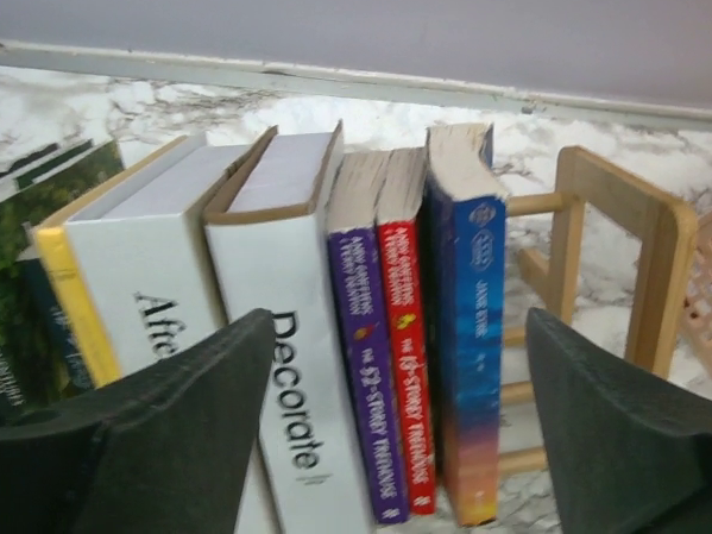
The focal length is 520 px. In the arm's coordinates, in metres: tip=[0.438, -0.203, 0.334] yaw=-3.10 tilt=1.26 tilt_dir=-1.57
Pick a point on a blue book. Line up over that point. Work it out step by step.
Blue book: at (466, 194)
Going straight down, the gripper lands at: (378, 381)
Error right in the picture ≈ 0.032 m
Error up in the picture ≈ 0.068 m
Picture right, in the arm's axes = (cos(yaw), sin(yaw)) = (cos(-3.10), sin(-3.10)) = (-0.999, -0.042)
Picture up, in the arm's axes = (-sin(yaw), cos(yaw)) = (0.042, -0.999)
Move = error right × picture right + error up × picture up = 0.032 × (-0.999, -0.042) + 0.068 × (0.042, -0.999) = (-0.029, -0.069) m
Goal = tip + move = (0.438, -0.203) + (-0.029, -0.069) = (0.409, -0.272) m
Length of the move = √((-0.029)² + (-0.069)²) = 0.075 m
Lined up before the move (within 0.02 m)? 0.075 ≥ 0.02, so no
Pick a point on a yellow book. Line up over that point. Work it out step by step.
Yellow book: at (57, 257)
Going straight down, the gripper lands at: (378, 381)
Error right in the picture ≈ -0.122 m
Error up in the picture ≈ 0.032 m
Picture right, in the arm's axes = (cos(yaw), sin(yaw)) = (cos(-3.10), sin(-3.10)) = (-0.999, -0.042)
Picture up, in the arm's axes = (-sin(yaw), cos(yaw)) = (0.042, -0.999)
Move = error right × picture right + error up × picture up = -0.122 × (-0.999, -0.042) + 0.032 × (0.042, -0.999) = (0.123, -0.027) m
Goal = tip + move = (0.438, -0.203) + (0.123, -0.027) = (0.561, -0.230) m
Length of the move = √(0.123² + (-0.027)²) = 0.126 m
Lined up before the move (within 0.02 m)? 0.126 ≥ 0.02, so no
